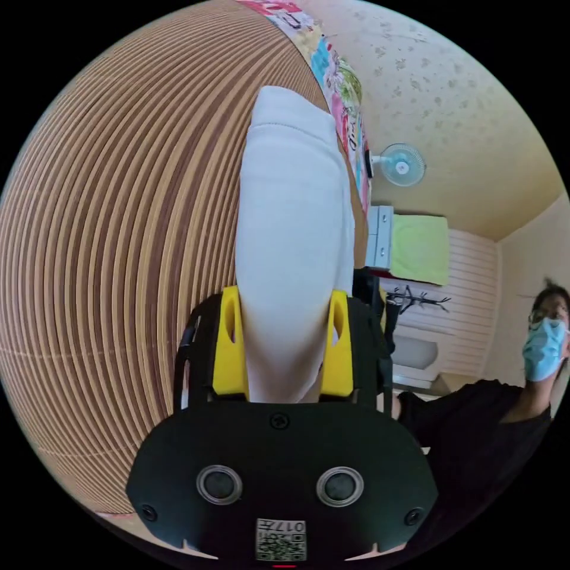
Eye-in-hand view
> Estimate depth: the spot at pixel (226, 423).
4.4 cm
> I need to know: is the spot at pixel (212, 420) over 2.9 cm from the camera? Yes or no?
yes
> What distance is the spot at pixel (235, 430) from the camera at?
4.2 cm
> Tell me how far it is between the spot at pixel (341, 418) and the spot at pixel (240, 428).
3.4 cm
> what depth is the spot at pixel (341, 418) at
4.5 cm
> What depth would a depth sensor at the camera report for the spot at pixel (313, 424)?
4.5 cm
